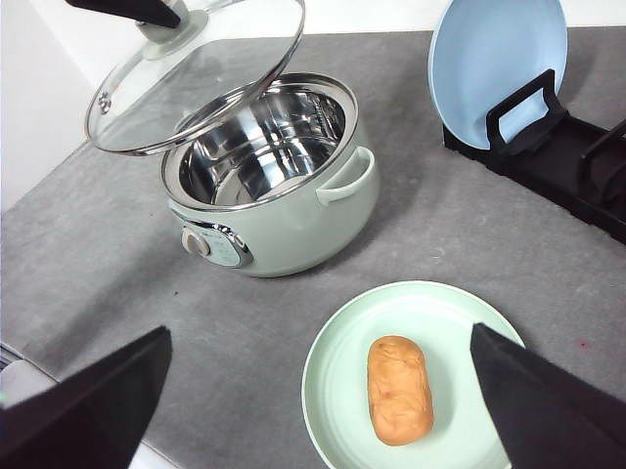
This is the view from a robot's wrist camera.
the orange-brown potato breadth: 4.9 cm
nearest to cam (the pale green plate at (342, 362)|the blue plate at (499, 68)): The pale green plate
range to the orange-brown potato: 35.5 cm
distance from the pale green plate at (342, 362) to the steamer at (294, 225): 14.4 cm
